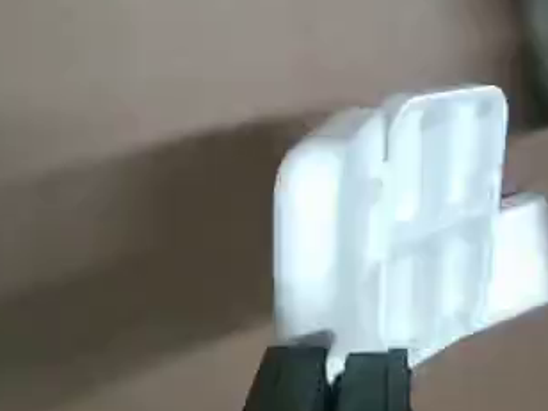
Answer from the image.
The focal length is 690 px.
Has point (70, 123) got more than 500 millimetres of space between it and the camera? Answer yes or no.
=> No
How far into the scene is point (137, 289), counting from the camera? Report lengths in mm. Tell me briefly.
=> Maybe 372 millimetres.
From the camera, how far is point (363, 408)? Report lengths in mm. Answer in a sentence.
=> It's about 123 millimetres away.
Need depth of point (283, 376) from the camera. Report lengths in mm. Tell me briefly.
=> 135 millimetres or so.
How far is point (137, 289) located from point (363, 408)? Report lengths in mm. Answer in a sentence.
=> The distance is about 263 millimetres.
Taking depth into account, what's the distance between point (15, 137) and point (283, 376)? Report lengths in mm. Tell me briefly.
=> 251 millimetres
the depth at point (171, 47)? Report lengths in mm. Tell me briefly.
=> About 354 millimetres from the camera.
Depth reading at point (15, 137)? Report lengths in mm. Tell me briefly.
=> About 344 millimetres from the camera.
